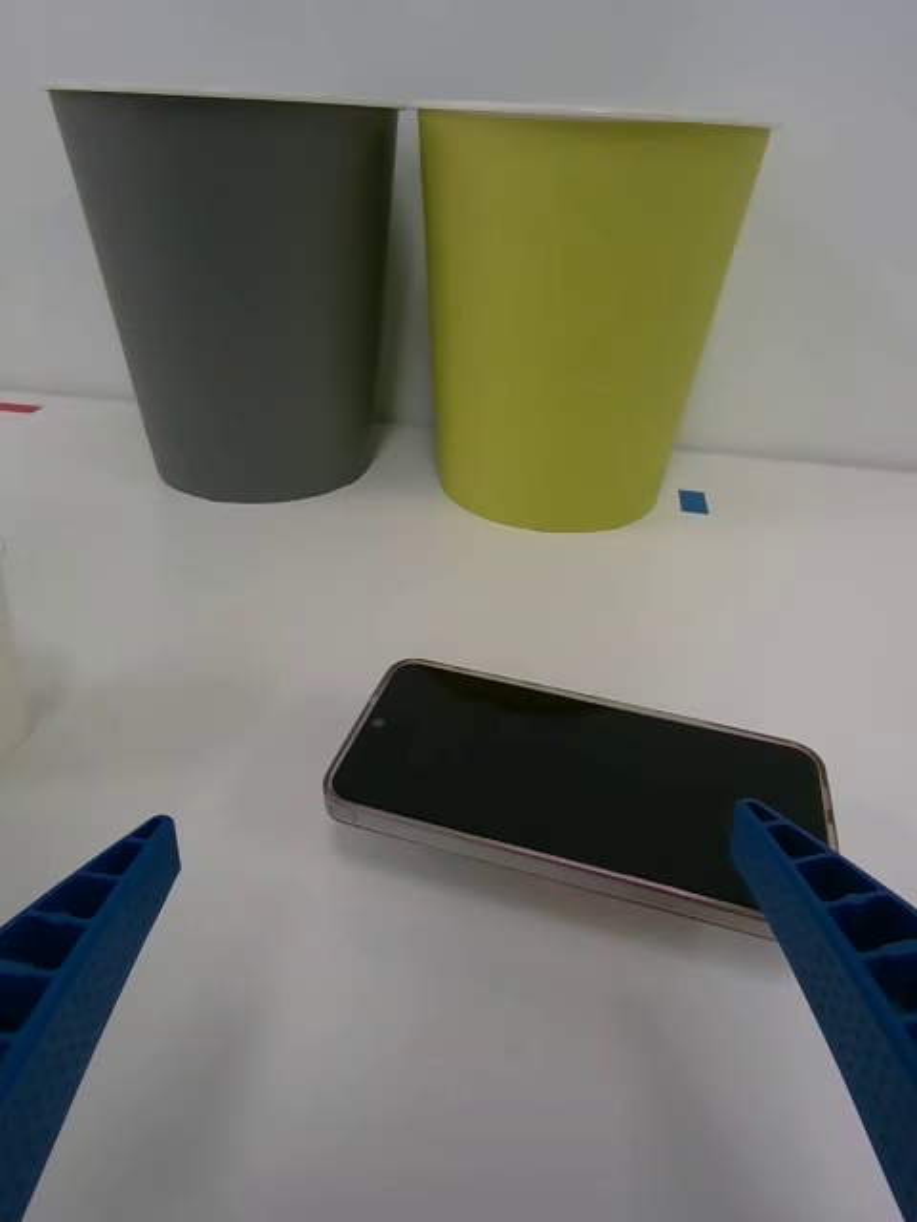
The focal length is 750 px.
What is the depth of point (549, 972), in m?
0.233
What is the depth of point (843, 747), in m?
0.326
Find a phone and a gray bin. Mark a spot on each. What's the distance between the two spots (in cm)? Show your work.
Phone: pixel (650, 808), depth: about 24.2 cm
Gray bin: pixel (243, 281), depth: about 41.8 cm
Gap across the image: about 30.9 cm
Depth gap = 41.8 - 24.2 = 17.6 cm
Total distance = sqrt(gap across the image^2 + depth gap^2) = sqrt(30.9^2 + 17.6^2) = 35.6 cm
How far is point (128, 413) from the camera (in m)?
0.633
